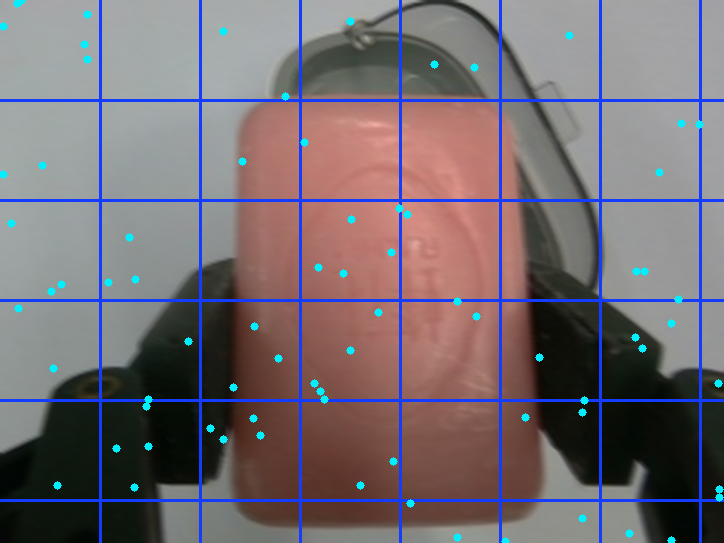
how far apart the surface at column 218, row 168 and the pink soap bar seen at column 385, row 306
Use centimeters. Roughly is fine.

Just about 15 cm.

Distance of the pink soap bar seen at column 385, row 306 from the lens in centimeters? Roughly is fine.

Its depth is about 8 cm.

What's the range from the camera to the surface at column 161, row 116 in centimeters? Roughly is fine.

Close to 22 cm.

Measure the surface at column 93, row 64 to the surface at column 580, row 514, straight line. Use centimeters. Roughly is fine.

They're about 28 cm apart.

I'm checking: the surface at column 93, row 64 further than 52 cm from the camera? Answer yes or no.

no

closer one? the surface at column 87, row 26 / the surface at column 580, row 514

Looks like the surface at column 580, row 514.

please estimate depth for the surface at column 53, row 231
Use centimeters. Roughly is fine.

20 cm, roughly.

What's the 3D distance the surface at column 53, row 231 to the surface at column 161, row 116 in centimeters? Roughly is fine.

It's about 7 cm.

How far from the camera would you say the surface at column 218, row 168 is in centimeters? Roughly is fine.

It's 21 cm away.

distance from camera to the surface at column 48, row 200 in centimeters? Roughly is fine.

Somewhere near 21 cm.

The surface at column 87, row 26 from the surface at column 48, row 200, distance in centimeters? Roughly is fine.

roughly 9 cm

